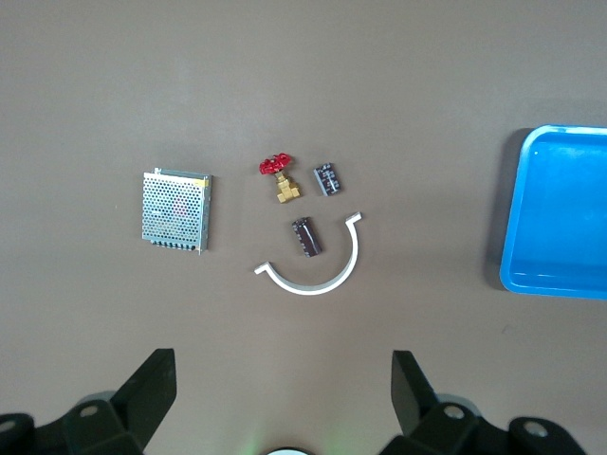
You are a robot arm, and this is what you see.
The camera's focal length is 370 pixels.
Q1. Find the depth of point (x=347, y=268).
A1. 606 mm.

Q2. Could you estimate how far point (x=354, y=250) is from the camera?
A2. 600 mm.

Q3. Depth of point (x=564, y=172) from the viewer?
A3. 574 mm.

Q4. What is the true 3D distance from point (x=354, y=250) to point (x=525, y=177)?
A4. 281 mm.

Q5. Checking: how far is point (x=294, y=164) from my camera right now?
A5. 600 mm.

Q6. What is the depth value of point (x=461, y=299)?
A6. 629 mm.

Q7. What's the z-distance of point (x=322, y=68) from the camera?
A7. 567 mm.

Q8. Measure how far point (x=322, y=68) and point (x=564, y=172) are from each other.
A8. 414 mm.

